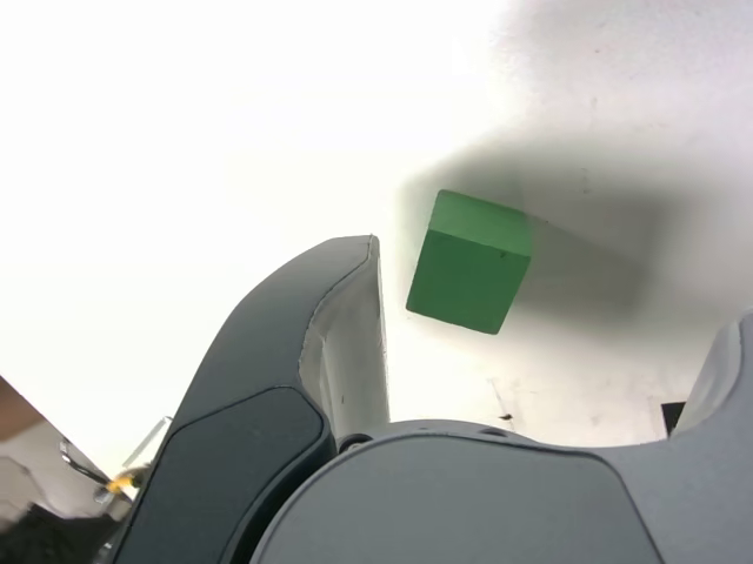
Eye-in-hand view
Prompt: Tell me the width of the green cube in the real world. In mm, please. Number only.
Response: 39

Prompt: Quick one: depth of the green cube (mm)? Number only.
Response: 173

